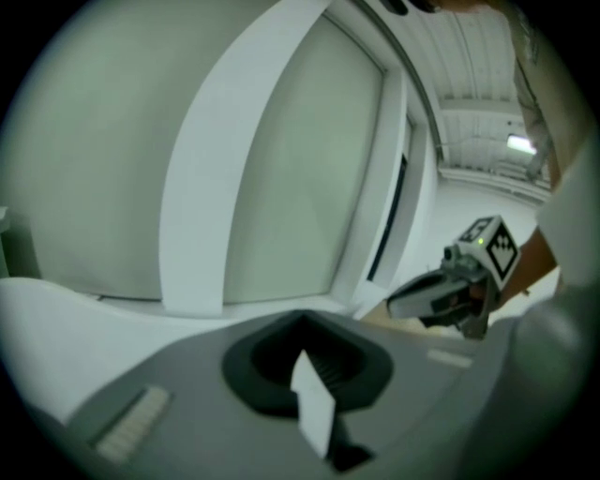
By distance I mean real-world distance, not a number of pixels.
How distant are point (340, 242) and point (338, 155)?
559mm

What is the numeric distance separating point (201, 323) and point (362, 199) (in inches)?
43.35

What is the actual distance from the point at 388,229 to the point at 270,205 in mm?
1444

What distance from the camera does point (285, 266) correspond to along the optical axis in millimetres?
761

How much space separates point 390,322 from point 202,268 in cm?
93.7

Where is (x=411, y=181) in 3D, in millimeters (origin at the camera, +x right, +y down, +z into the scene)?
(1252, -660, 1300)

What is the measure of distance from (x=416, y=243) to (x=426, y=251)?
83.0 cm

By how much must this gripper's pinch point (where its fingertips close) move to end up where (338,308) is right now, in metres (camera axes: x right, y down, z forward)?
(0.256, 0.429, 0.794)

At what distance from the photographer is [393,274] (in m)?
1.41

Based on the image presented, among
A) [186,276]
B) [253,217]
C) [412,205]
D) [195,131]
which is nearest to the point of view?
[195,131]

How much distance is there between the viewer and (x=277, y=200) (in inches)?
24.49

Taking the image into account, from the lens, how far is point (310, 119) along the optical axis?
571 mm

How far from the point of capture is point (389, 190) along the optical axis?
2.610ft

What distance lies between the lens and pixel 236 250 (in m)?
0.58

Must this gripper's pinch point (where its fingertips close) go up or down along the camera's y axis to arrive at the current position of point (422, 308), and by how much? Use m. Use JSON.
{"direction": "down", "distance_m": 0.026}

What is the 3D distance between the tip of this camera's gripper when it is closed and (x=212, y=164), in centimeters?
41.0

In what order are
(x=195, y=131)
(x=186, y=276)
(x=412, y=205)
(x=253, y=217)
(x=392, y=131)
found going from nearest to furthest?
(x=195, y=131), (x=186, y=276), (x=253, y=217), (x=392, y=131), (x=412, y=205)

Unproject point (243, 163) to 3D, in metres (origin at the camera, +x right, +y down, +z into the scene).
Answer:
(-0.165, -0.219, 0.363)

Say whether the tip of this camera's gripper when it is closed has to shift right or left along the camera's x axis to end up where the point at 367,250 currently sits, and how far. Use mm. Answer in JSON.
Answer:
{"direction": "right", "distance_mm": 430}

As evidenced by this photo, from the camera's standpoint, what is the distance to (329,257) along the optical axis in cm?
94.0

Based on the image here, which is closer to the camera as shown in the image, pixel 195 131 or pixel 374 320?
pixel 195 131

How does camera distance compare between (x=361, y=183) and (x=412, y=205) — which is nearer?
(x=361, y=183)

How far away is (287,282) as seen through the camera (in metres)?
0.81

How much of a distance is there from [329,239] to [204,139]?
790mm

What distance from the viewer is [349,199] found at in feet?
2.88

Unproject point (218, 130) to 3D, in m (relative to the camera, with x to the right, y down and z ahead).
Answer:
(-0.221, -0.294, 0.295)

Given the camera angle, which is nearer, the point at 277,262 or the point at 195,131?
the point at 195,131
